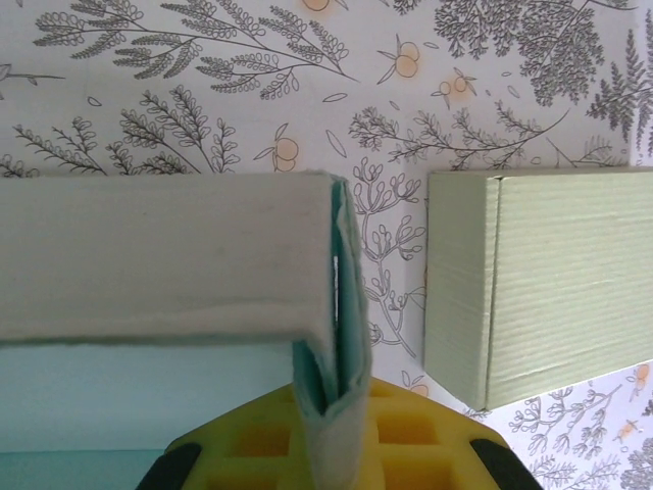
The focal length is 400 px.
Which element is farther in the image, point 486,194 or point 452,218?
point 452,218

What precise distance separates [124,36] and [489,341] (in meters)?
0.178

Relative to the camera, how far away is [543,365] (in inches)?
7.03

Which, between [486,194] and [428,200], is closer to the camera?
[486,194]

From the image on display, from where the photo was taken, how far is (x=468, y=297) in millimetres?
166

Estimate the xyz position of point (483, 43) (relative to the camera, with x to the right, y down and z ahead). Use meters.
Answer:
(0.073, -0.096, 0.188)

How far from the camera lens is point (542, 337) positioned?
175mm

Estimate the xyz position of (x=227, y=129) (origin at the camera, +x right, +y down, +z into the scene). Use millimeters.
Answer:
(-39, -44, 151)

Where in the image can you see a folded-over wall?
(163, 256)

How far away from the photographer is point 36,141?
13.0cm

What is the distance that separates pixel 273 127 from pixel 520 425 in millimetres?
228

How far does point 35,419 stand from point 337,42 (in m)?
0.184

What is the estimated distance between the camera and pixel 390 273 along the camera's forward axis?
0.189 m

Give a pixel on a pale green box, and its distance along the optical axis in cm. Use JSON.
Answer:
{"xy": [531, 287], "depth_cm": 16.7}

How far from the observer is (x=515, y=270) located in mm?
162

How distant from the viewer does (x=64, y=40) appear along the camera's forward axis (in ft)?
0.419

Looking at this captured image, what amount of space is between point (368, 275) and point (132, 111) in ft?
0.381

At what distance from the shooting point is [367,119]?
0.172 meters

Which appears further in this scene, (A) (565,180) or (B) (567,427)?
(B) (567,427)
